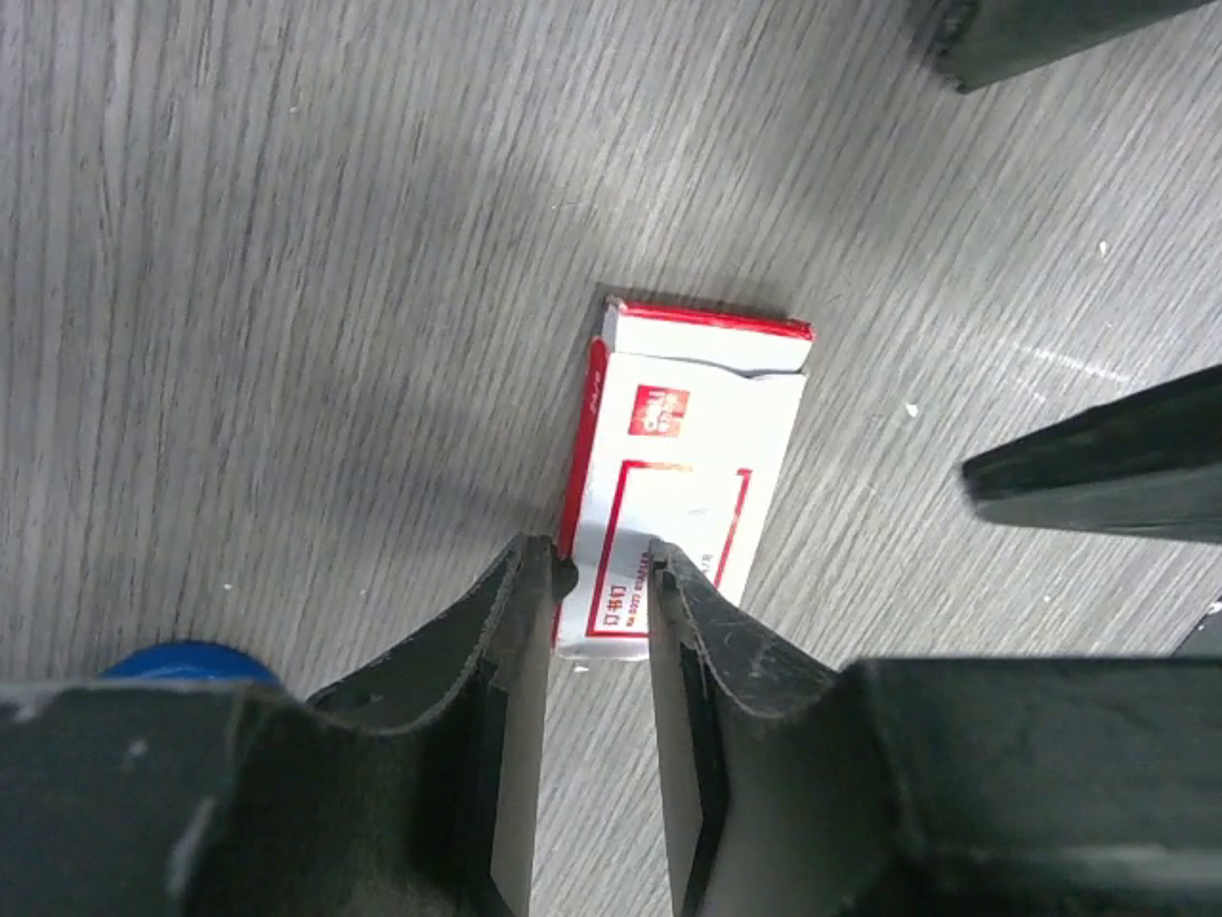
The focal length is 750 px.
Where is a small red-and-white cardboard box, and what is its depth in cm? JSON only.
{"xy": [694, 392], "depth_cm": 13.7}
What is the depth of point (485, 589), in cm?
11.1
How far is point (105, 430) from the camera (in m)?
0.130
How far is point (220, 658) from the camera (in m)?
0.151
